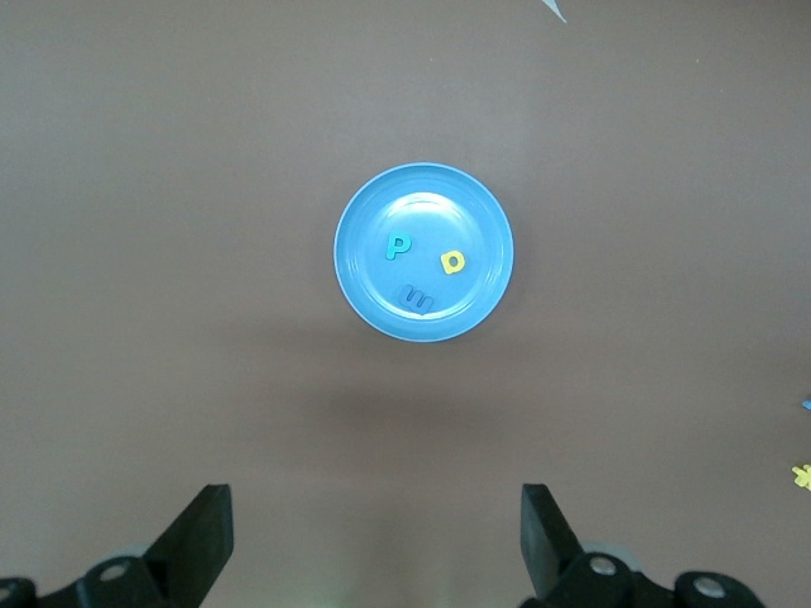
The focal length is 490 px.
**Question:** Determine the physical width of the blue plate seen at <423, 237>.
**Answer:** 19.5 centimeters.

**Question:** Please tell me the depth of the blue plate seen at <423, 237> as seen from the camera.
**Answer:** 55.5 centimeters.

